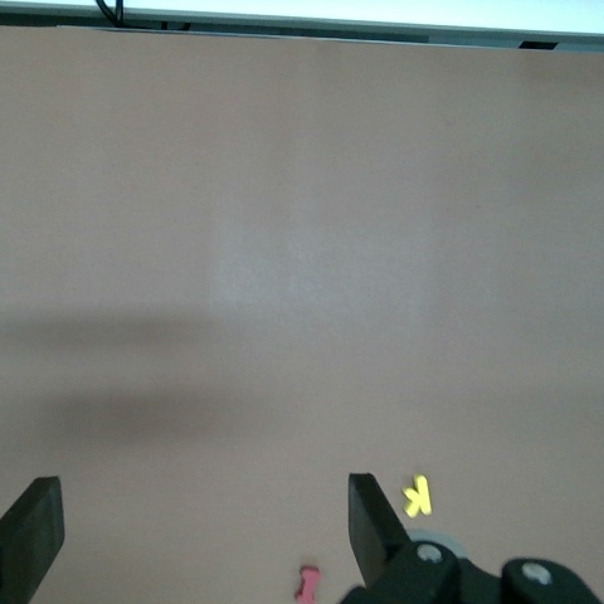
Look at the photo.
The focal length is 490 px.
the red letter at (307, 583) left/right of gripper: right
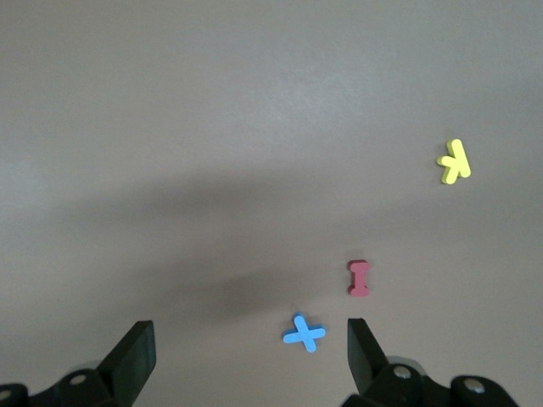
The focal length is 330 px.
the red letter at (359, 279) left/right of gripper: right
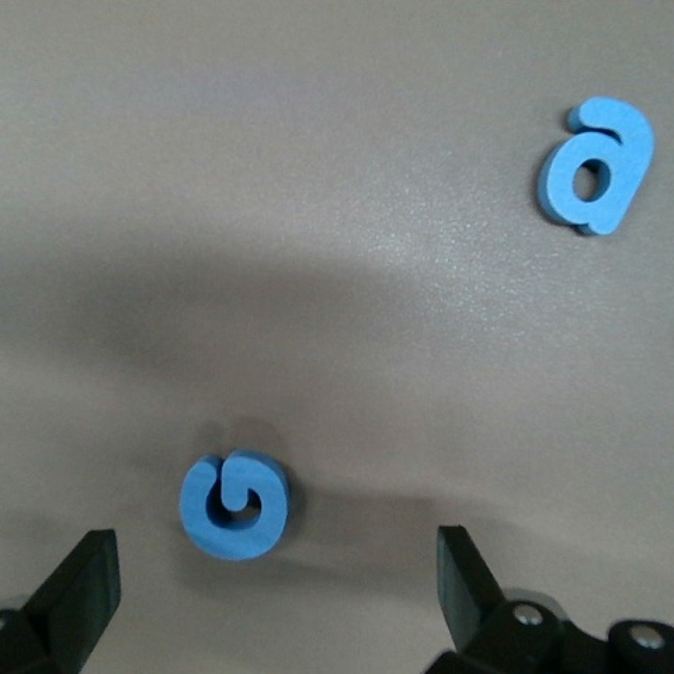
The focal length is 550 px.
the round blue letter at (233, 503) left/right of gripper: left
